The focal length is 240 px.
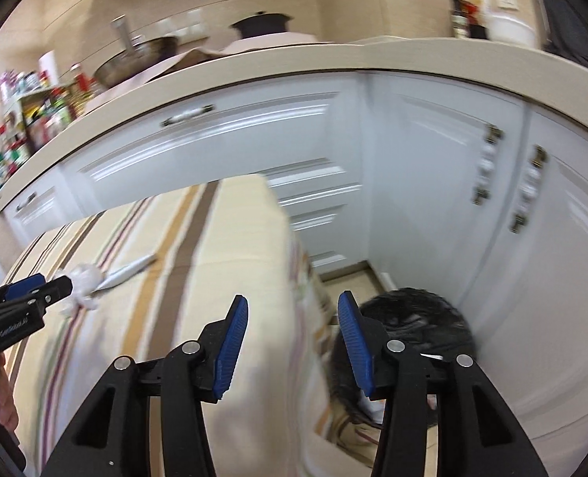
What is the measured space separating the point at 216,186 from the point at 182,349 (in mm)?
349

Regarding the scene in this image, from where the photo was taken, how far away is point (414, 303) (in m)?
0.430

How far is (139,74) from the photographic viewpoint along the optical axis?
44.9 cm

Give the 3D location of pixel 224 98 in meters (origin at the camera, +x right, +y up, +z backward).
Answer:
(-0.145, 0.296, -0.433)

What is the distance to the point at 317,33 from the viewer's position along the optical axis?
31.04 inches

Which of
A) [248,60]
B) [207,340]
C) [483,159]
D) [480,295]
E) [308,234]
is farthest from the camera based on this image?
[308,234]

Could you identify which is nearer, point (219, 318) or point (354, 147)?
point (219, 318)

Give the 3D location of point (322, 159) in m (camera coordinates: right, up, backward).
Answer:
(0.071, 0.200, -0.583)

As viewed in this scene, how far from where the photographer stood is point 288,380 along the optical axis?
0.153m

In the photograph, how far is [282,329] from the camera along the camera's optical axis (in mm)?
182

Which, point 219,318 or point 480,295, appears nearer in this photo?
point 219,318

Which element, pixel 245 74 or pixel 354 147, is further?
pixel 354 147

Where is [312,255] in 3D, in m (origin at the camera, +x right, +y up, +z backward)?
(0.061, -0.053, -0.776)

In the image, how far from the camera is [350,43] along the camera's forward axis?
25.06 inches

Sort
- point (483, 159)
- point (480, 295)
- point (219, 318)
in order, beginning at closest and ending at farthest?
point (219, 318)
point (483, 159)
point (480, 295)

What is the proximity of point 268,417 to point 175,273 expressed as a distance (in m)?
0.171

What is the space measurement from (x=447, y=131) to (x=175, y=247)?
43.7 centimetres

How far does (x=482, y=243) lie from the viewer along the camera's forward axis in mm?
299

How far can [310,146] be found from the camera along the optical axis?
55.4 centimetres

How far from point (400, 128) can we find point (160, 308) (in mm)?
524

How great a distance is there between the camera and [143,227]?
12.54 inches

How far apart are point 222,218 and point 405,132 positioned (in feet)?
1.313

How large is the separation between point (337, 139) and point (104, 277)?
559 millimetres
